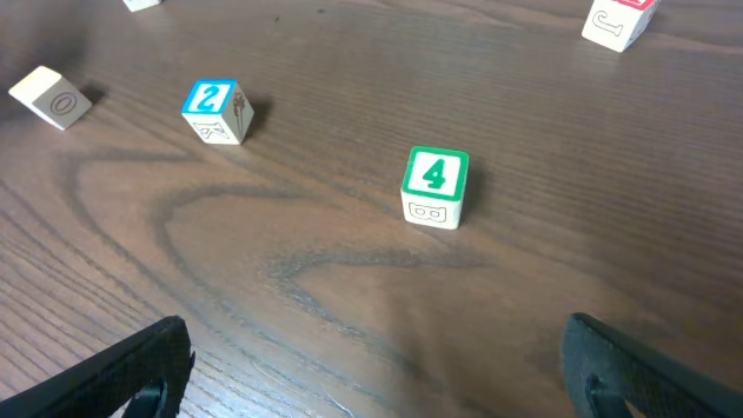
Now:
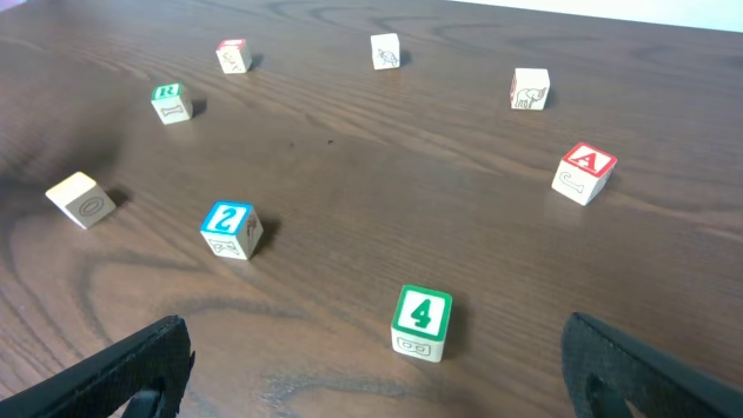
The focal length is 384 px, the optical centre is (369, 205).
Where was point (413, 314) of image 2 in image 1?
[426, 176]
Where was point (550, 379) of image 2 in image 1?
[580, 237]
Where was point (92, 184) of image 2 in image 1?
[58, 77]
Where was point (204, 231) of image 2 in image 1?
[186, 113]
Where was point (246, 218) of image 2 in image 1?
[231, 95]
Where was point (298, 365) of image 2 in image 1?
[304, 243]
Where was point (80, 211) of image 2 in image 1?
[52, 109]
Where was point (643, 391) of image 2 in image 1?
on the gripper
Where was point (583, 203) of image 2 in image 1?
[620, 49]
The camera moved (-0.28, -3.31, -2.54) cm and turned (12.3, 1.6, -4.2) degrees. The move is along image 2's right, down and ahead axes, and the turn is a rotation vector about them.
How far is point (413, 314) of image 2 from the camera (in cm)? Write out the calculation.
In image 1: (426, 176)
Lens distortion: small
Corrected for the turn = (426, 176) rotated by (-12.3, -1.6, 4.2) degrees = (414, 263)
Shift in y = 263 - 314 = -51 px
Pixels from centre = 263 - 205 = 58 px
Depth = (focal length * move down - pixels from centre * move ahead) / shift = (384 * (-3.31) - 58 * (-2.54)) / (-51) = (-1271.04 - (-147.32)) / (-51) = -1123.72 / (-51) = 22.0 cm
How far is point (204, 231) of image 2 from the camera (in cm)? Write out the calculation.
In image 1: (186, 113)
Lens distortion: small
Corrected for the turn = (186, 113) rotated by (-12.3, -1.6, 4.2) degrees = (183, 183)
Shift in y = 183 - 231 = -48 px
Pixels from centre = 183 - 205 = -22 px
Depth = (focal length * move down - pixels from centre * move ahead) / shift = (384 * (-3.31) - (-22) * (-2.54)) / (-48) = (-1271.04 - 55.88) / (-48) = -1326.92 / (-48) = 27.6 cm
